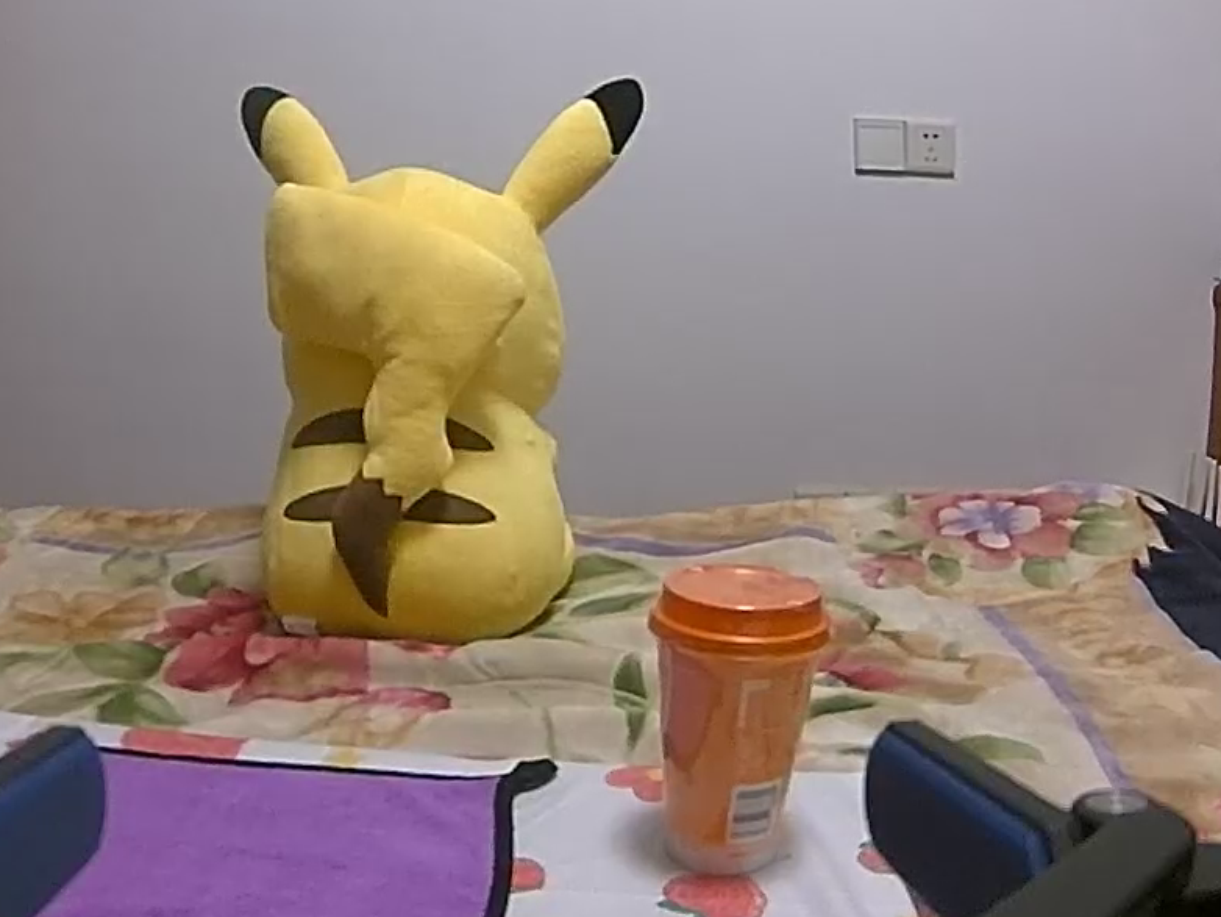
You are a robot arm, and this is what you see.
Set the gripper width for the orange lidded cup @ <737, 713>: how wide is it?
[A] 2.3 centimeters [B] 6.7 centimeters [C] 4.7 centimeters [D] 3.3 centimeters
[B] 6.7 centimeters
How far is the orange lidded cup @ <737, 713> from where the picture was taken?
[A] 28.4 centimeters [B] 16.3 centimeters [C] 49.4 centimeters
[C] 49.4 centimeters
